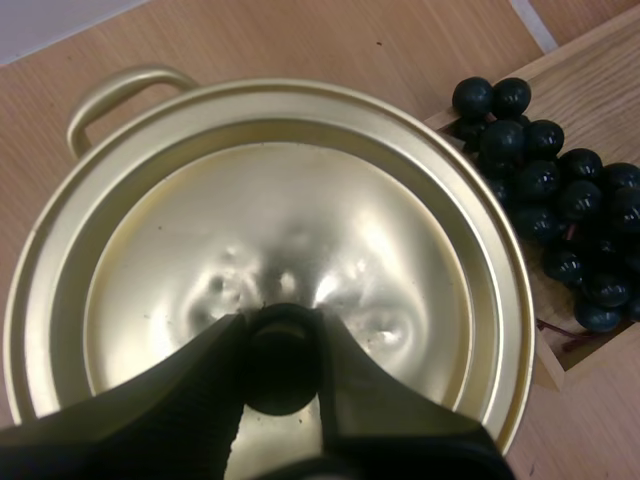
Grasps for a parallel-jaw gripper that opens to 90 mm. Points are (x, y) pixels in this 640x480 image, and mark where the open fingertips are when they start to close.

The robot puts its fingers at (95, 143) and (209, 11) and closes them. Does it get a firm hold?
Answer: No

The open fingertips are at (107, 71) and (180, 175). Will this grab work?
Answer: Yes

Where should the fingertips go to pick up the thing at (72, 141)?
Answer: [[67, 202], [222, 62]]

